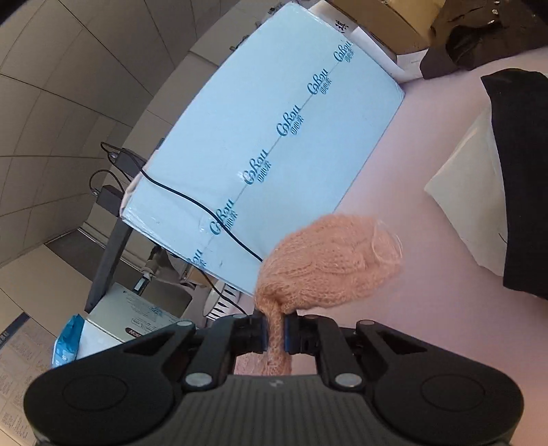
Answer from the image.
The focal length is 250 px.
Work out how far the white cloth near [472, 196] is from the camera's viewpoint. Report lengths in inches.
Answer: 6 inches
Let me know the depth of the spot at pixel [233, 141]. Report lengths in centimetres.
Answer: 34 centimetres
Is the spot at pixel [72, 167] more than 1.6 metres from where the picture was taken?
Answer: yes
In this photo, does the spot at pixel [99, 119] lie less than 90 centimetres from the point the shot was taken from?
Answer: no
